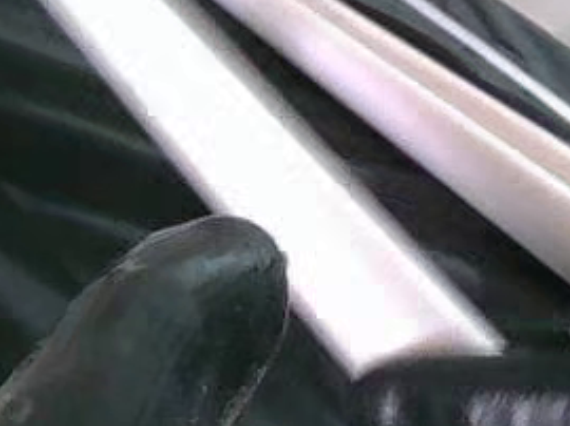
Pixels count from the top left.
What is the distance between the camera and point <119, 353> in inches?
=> Looks like 2.7 inches.
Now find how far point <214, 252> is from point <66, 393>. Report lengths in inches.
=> About 1.0 inches, straight-line.
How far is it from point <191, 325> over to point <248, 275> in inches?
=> approx 0.6 inches
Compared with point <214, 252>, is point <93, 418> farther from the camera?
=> No.
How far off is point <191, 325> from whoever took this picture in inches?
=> I'd say 3.0 inches.
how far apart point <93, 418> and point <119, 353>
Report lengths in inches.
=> Best guess: 0.3 inches.
